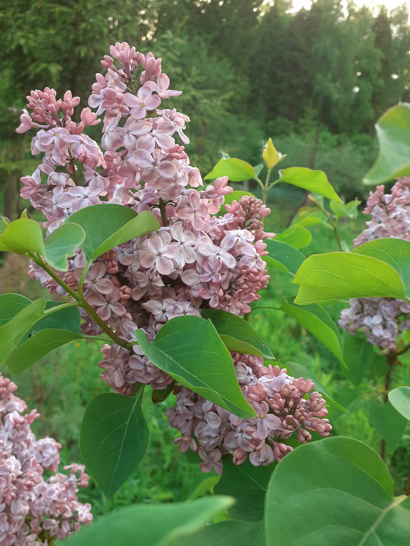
the surface at (315, 464) vs the green leaf at pixel (197, 361) closest:
surface at (315, 464)
measured distance the green leaf at pixel (197, 361) to the surface at (253, 223) (centimetres):
9.1
the surface at (253, 223) vs the surface at (259, 438) farther:
surface at (253, 223)
the surface at (232, 311) to the surface at (259, 438) dist (centimetres):
6.6
